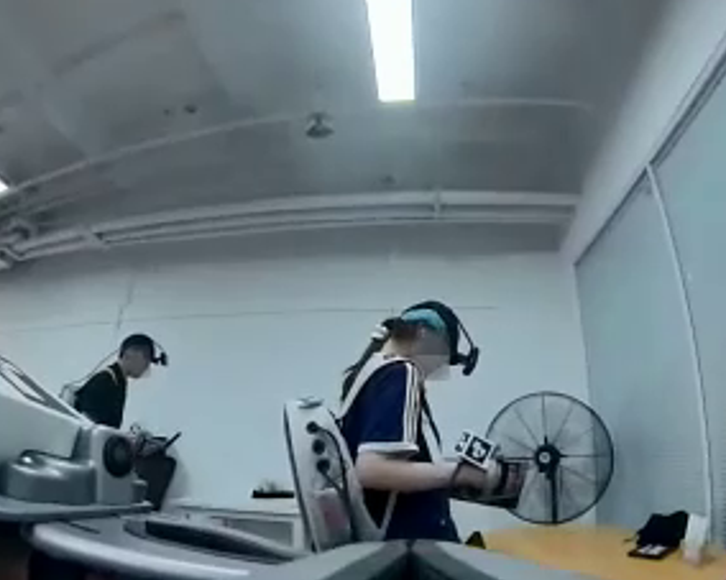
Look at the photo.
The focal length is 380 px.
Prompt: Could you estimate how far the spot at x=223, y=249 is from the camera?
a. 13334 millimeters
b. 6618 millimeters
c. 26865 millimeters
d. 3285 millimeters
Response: d

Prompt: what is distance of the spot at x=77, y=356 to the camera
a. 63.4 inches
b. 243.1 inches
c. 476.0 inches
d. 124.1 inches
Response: d

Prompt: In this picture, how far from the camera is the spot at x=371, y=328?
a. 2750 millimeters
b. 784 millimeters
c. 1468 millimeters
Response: a

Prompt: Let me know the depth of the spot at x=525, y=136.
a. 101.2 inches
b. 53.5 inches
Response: a

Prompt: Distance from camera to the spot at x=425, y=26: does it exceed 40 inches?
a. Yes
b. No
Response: a

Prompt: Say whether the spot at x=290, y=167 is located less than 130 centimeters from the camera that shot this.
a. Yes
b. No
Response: b

